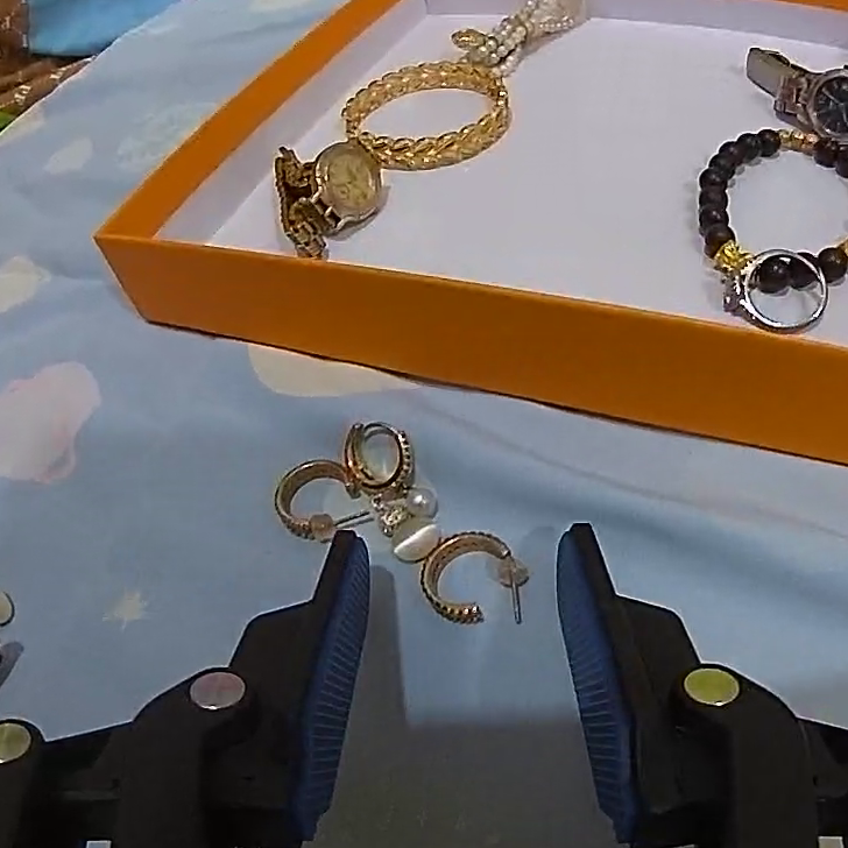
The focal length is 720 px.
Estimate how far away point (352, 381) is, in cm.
16.4
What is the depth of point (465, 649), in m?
0.121
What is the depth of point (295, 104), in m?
0.233
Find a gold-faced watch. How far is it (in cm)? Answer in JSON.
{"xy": [329, 193], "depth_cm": 19.2}
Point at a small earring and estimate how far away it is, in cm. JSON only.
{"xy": [509, 572], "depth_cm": 12.8}
